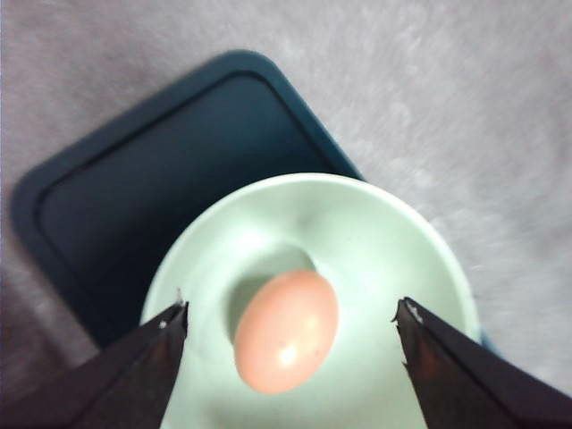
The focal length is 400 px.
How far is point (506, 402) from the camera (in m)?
0.075
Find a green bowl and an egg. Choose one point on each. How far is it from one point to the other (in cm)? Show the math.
Green bowl: at (334, 225), depth ~ 20.6 cm
Egg: at (287, 328), depth ~ 19.0 cm
Difference across the image ~ 5.3 cm
Depth difference = 20.6 - 19.0 = 1.6 cm
Distance = sqrt(difference across the image**2 + depth difference**2) = sqrt(5.3**2 + 1.6**2) = 5.5 cm
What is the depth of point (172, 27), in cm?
24.5
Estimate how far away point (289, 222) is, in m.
0.206
